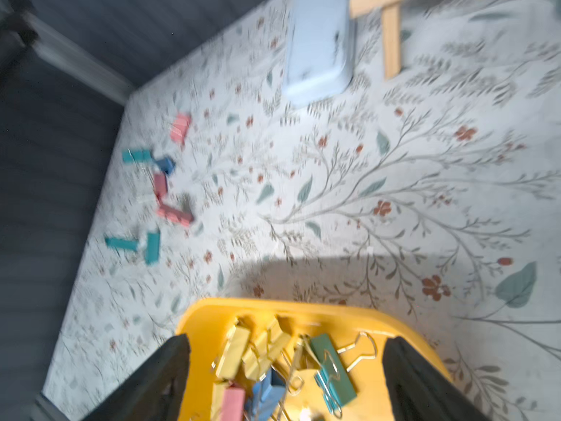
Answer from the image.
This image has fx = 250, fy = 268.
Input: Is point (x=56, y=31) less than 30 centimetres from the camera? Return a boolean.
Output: false
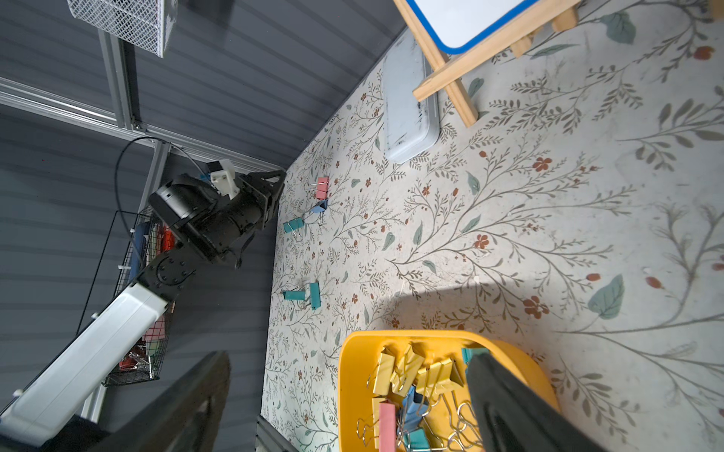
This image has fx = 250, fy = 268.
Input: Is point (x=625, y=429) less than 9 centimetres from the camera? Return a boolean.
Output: false
